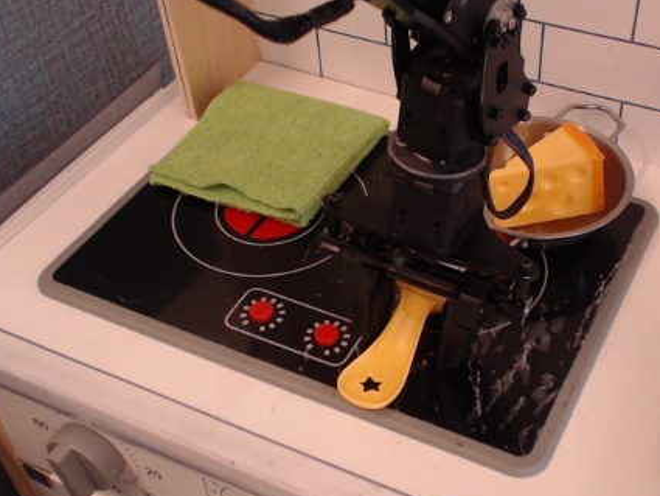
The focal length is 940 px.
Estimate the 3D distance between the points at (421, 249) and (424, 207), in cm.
2.2
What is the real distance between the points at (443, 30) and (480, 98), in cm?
4.6
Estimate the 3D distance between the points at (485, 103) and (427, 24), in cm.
5.5
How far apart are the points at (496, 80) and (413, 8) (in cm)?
5.7
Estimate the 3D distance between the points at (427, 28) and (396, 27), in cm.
5.4
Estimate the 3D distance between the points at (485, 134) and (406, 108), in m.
0.033
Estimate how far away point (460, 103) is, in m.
0.351
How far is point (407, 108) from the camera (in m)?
0.367
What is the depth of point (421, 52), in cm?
37.4
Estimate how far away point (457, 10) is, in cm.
30.5
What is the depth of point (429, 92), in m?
0.356
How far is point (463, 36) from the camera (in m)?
0.317
